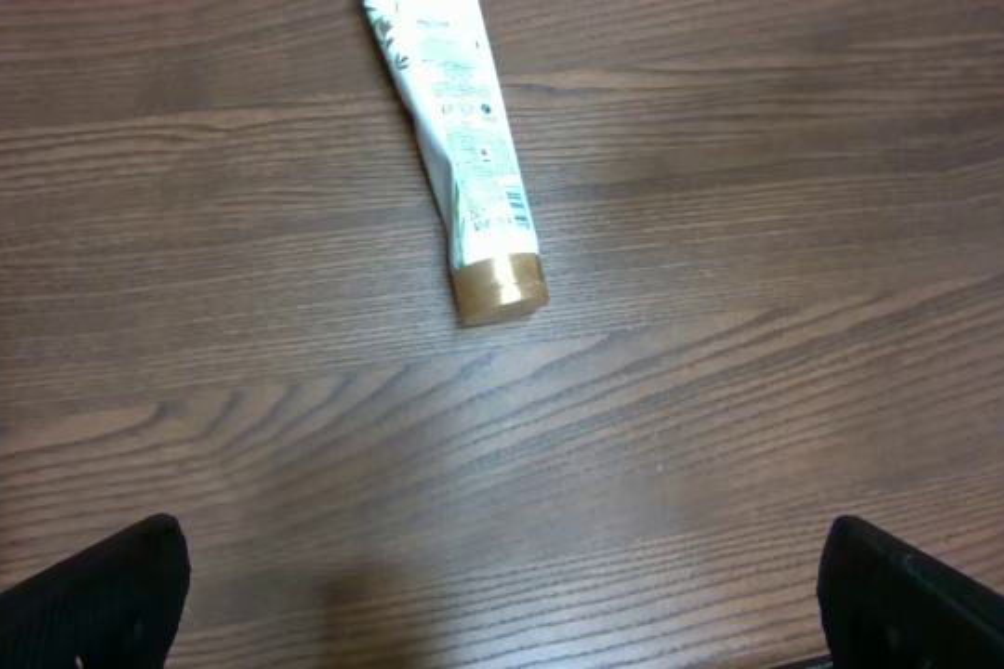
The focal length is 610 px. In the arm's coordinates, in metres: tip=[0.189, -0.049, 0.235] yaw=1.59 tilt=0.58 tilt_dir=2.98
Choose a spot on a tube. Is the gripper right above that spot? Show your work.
Tube: at (430, 30)
Going straight down, the gripper lands at: (438, 446)
Offset right in the picture ≈ -0.011 m
Offset up in the picture ≈ 0.227 m
Picture right, in the arm's axes = (cos(yaw), sin(yaw)) = (cos(1.59), sin(1.59)) = (-0.019, 1.000)
Picture up, in the arm's axes = (-sin(yaw), cos(yaw)) = (-1.000, -0.019)
Move = offset right · picture right + offset up · picture up = -0.011 · (-0.019, 1.000) + 0.227 · (-1.000, -0.019) = (-0.227, -0.015) m
New position = tip + move = (0.189, -0.049) + (-0.227, -0.015) = (-0.038, -0.064) m
Length of the move = √((-0.227)² + (-0.015)²) = 0.227 m
Lined up (within 0.02 m)? 0.227 ≥ 0.02, so no
